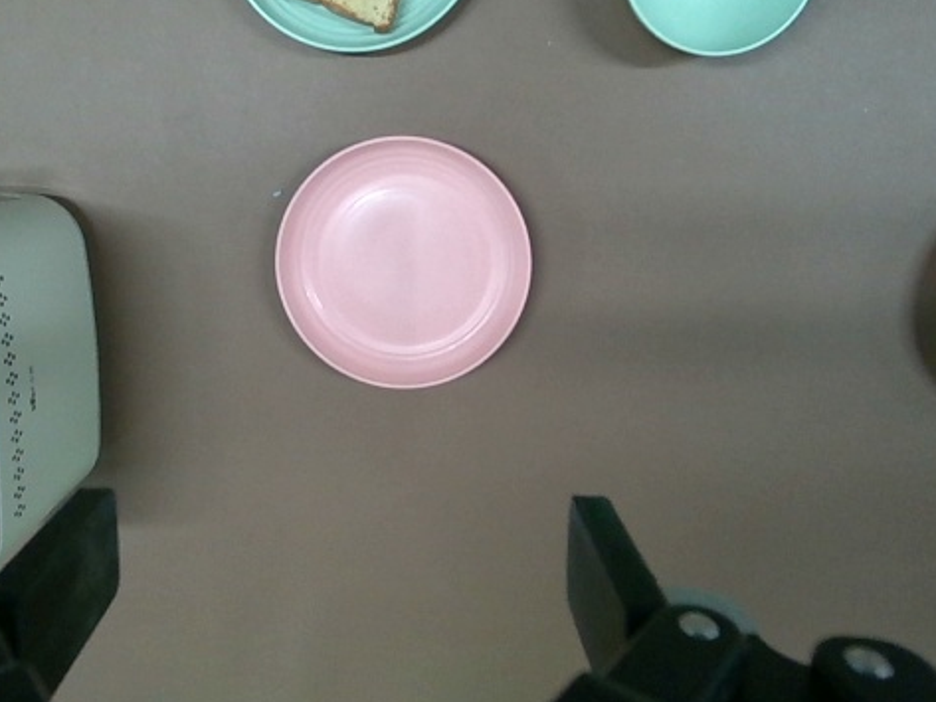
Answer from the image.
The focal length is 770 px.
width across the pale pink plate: 0.20 meters
